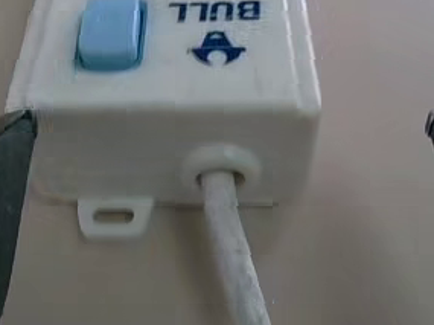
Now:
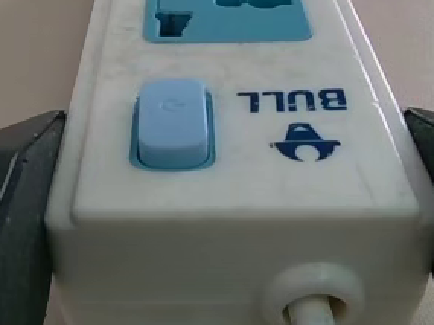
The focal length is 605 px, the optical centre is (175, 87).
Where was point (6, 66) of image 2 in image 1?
out of view
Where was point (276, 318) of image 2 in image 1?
on the gripper
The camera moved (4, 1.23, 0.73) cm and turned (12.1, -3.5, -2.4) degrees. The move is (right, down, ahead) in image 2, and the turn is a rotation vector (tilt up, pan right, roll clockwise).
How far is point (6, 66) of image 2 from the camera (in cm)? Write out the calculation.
In image 1: out of view, so can't triangulate
Estimated depth ~ 16.7 cm
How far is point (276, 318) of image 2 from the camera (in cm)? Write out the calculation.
In image 1: it moves with the camera, so can't triangulate
Estimated depth ~ 9.0 cm
